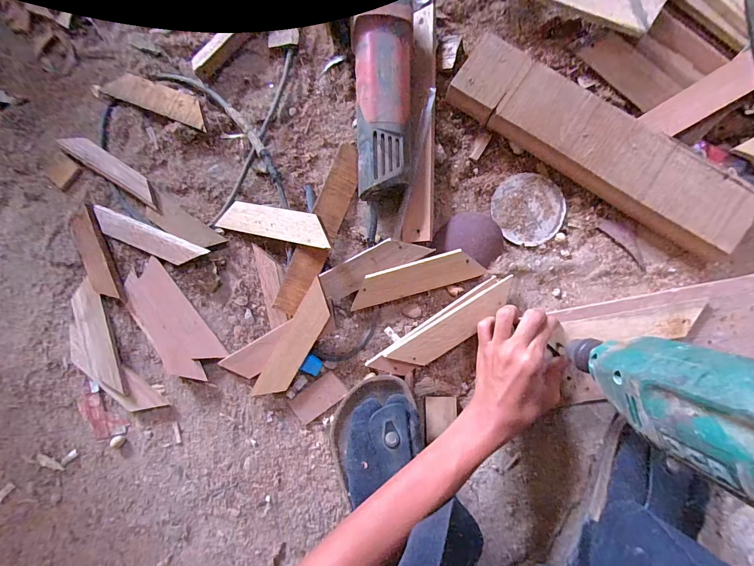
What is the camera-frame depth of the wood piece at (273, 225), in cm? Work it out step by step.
Edges: (216, 223), (330, 245)
Actual size parallel to the image plane ≈ 13.7 cm
Size in the image = √((330 - 216)² + (245 - 223)²) = 116 px
Focal length ≈ 350 px
Depth = focal length × actual size / size in the image = 350 × 13.7 / 116 = 41.3 cm
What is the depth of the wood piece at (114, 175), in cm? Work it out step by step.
Edges: (56, 140), (157, 206)
Actual size parallel to the image plane ≈ 15.4 cm
Size in the image = √((157 - 56)² + (206 - 140)²) = 121 px
Depth = focal length × actual size / size in the image = 350 × 15.4 / 121 = 44.5 cm
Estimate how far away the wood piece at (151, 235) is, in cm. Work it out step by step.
Edges: (93, 205), (208, 254)
Actual size parallel to the image plane ≈ 15.6 cm
Size in the image = √((208 - 93)² + (254 - 205)²) = 125 px
Depth = focal length × actual size / size in the image = 350 × 15.6 / 125 = 43.7 cm
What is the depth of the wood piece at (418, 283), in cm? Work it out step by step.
Edges: (351, 306), (486, 269)
Actual size parallel to the image plane ≈ 16.0 cm
Size in the image = √((486 - 351)² + (306 - 269)²) = 140 px
Depth = focal length × actual size / size in the image = 350 × 16.0 / 140 = 40.0 cm
